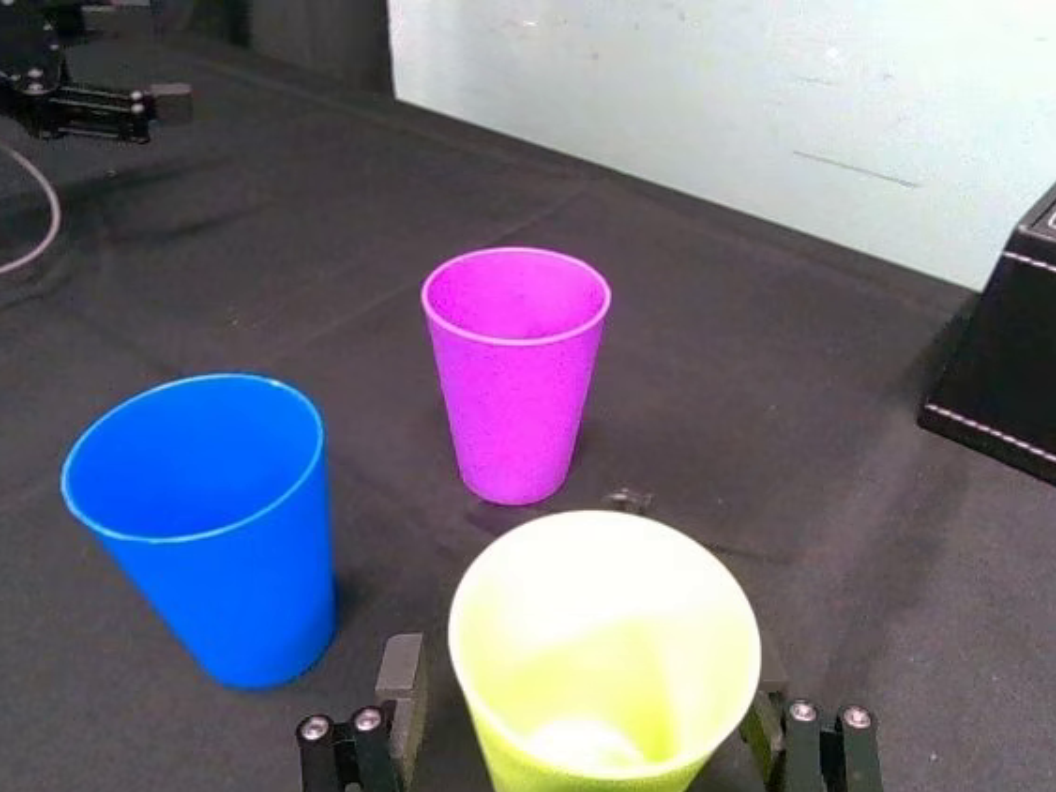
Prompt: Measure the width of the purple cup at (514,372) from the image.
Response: 5.5 centimetres.

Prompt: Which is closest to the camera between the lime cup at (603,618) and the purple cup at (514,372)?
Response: The lime cup.

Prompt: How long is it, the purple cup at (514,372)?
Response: 9.4 centimetres.

